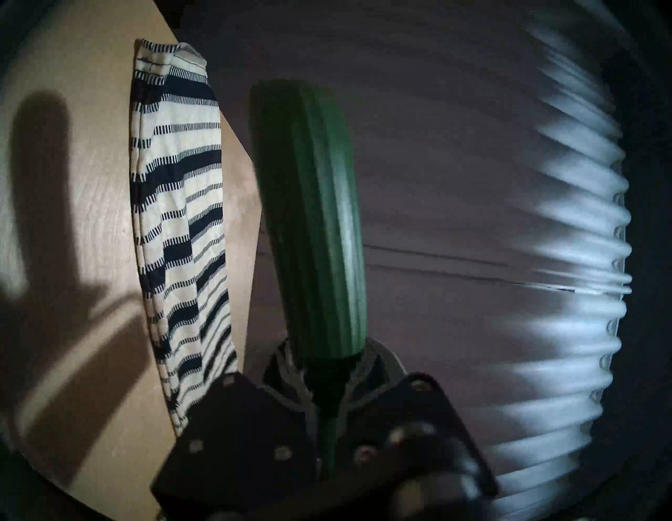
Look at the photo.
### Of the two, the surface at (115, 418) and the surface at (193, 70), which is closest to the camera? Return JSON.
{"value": "surface at (115, 418)"}

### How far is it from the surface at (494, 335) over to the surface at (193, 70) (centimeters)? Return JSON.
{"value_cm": 137.8}

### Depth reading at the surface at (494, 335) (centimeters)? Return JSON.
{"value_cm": 111.6}

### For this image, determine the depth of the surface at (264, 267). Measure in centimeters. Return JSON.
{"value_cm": 102.5}

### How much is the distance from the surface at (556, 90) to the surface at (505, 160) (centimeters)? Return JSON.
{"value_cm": 68.1}

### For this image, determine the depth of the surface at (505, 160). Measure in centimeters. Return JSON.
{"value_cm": 109.2}

